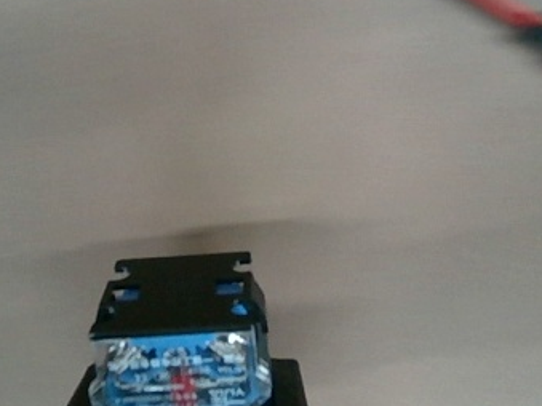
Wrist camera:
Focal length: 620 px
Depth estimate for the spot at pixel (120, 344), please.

12.2 cm.

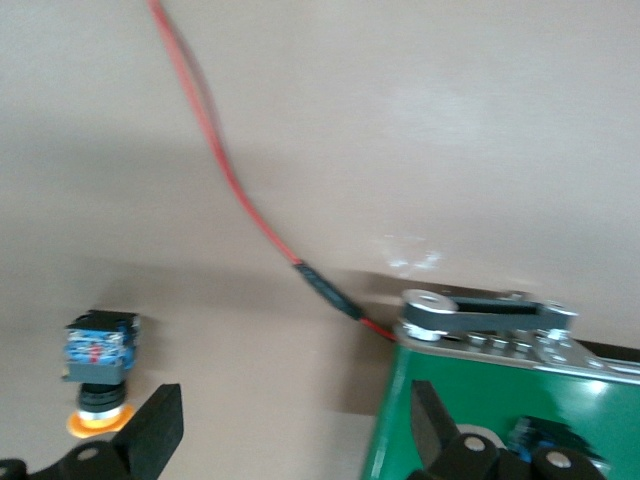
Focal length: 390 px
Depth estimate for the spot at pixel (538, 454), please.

9.9 cm.

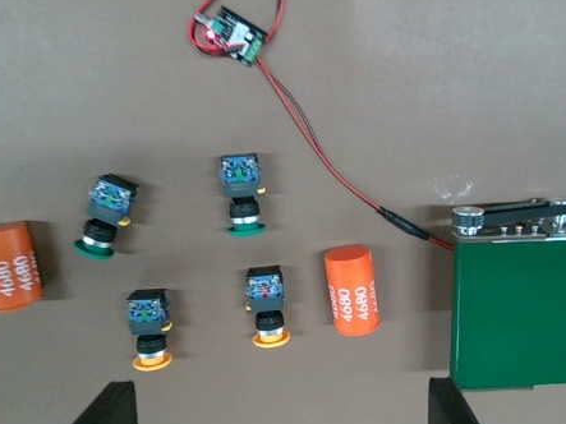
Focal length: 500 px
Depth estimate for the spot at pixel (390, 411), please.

55.8 cm.

